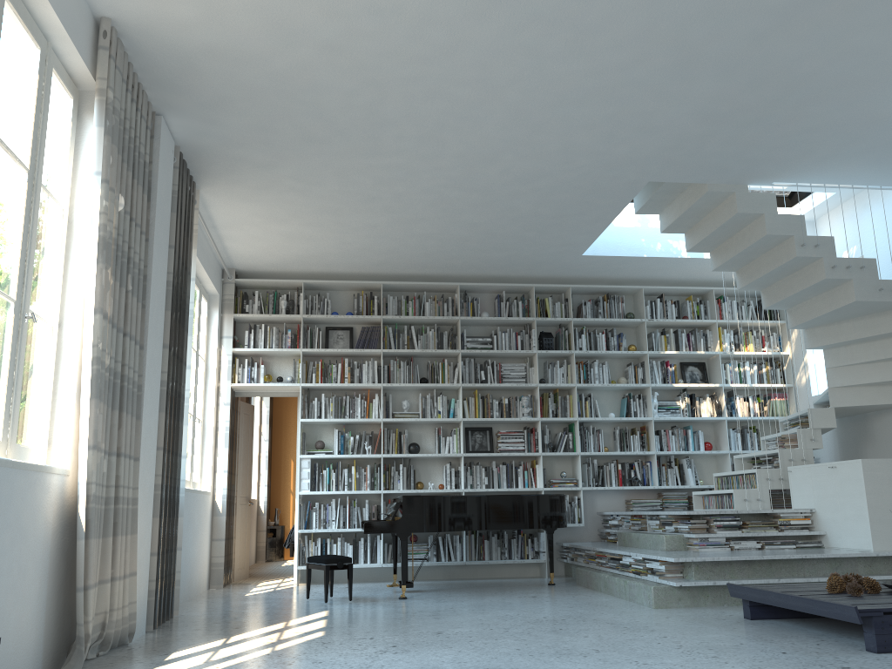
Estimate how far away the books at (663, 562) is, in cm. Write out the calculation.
Opposite edges: (645, 561), (681, 564)
Real size ~ 26.8 cm
Apparent size = sqrt((681 - 645)**2 + (564 - 561)**2) = 36 px
Focal length ~ 770 px
Depth = focal length * real size / apparent size = 770 * 26.8 / 36 = 573.2 cm
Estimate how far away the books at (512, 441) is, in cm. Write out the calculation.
Opposite edges: (497, 441), (524, 440)
Real size ~ 29.6 cm
Apparent size = sqrt((524 - 497)**2 + (441 - 440)**2) = 27 px
Depth = focal length * real size / apparent size = 770 * 29.6 / 27 = 844.1 cm
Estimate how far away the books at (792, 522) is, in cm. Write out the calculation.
Opposite edges: (774, 522), (811, 521)
Real size ~ 30.7 cm
Apparent size = sqrt((811 - 774)**2 + (522 - 521)**2) = 37 px
Depth = focal length * real size / apparent size = 770 * 30.7 / 37 = 638.9 cm
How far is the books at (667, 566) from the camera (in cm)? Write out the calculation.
Opposite edges: (646, 566), (683, 566)
Real size ~ 27.6 cm
Apparent size = 683 - 646 = 37 px
Depth = focal length * real size / apparent size = 770 * 27.6 / 37 = 574.4 cm
